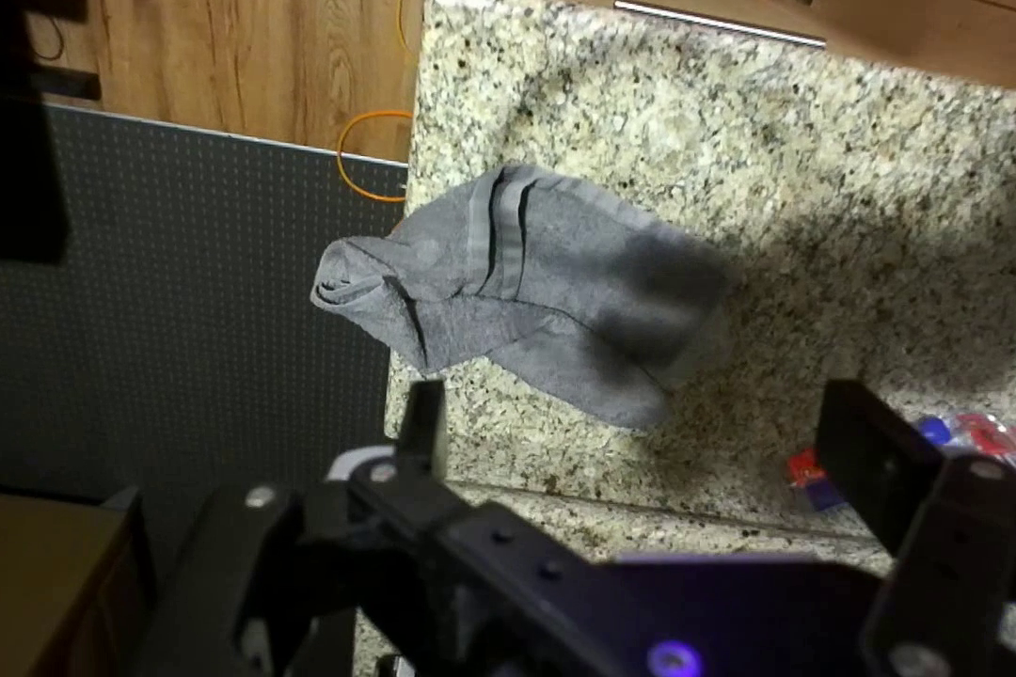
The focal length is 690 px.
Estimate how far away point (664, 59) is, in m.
0.579
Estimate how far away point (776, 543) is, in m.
0.760
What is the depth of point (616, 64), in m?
0.581
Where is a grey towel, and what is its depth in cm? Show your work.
Location: (531, 275)
Edge pixels: (363, 237), (721, 336)
Span in the image = sqrt((721 - 363)^2 + (336 - 237)^2) = 371 px
True span ≈ 38.0 cm
Distance = focal length * true span / span in the image = 690 * 38.0 / 371 = 70.7 cm
